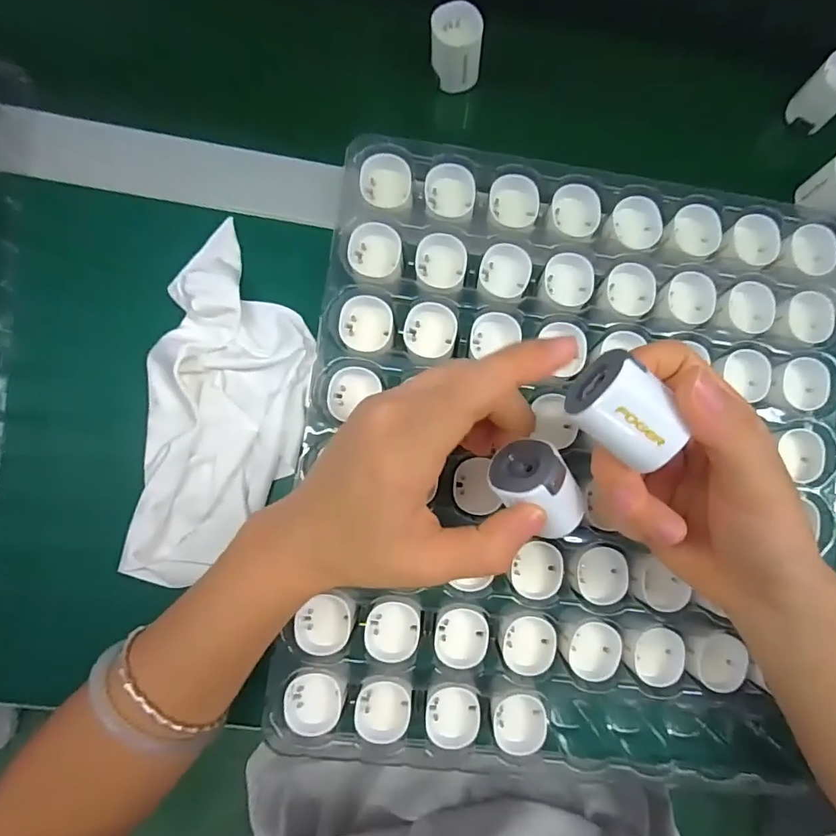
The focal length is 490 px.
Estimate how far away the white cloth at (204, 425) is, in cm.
28.2
